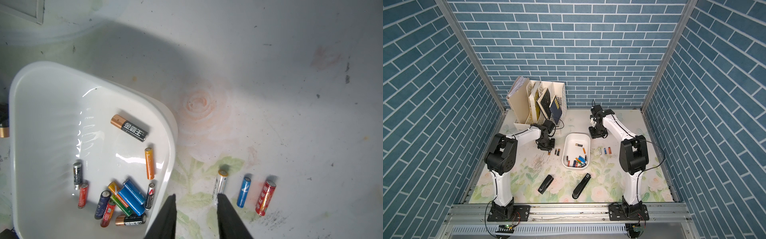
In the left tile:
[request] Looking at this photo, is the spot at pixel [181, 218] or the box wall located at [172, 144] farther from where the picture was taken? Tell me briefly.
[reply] Looks like the spot at pixel [181, 218].
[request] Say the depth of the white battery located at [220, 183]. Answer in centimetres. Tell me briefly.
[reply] Looks like 18.7cm.
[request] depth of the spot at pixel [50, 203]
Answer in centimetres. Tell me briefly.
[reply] 19.9cm or so.
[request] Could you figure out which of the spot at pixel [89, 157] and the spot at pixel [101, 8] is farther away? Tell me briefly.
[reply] The spot at pixel [89, 157] is deeper.
